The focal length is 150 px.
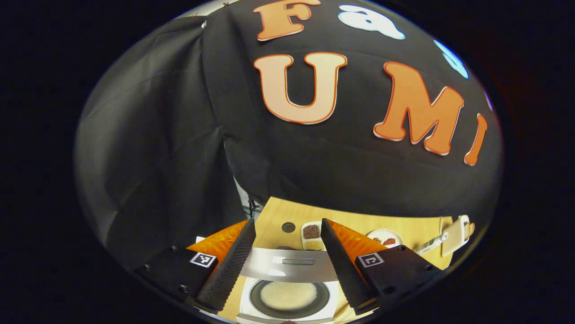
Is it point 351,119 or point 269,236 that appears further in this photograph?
point 269,236

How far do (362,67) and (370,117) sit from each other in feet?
0.584

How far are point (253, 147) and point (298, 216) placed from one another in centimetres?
44.0

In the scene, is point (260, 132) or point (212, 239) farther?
point (260, 132)

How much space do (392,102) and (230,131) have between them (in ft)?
2.365

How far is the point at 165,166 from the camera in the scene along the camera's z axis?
42.9 centimetres

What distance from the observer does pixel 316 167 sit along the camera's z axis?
580mm

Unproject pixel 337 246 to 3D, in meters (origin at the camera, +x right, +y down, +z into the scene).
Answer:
(0.039, 0.074, 0.092)

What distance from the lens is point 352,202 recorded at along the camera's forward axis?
0.601 m

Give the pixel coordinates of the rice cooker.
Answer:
(287,270)

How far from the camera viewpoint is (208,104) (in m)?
0.571

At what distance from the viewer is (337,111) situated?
41.2 cm

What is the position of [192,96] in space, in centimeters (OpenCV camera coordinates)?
(-43.1, -34.9, 46.8)

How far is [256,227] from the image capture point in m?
0.549

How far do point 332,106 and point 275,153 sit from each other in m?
0.350

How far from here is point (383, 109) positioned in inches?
12.91

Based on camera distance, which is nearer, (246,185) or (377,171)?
(377,171)

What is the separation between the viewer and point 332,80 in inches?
13.82
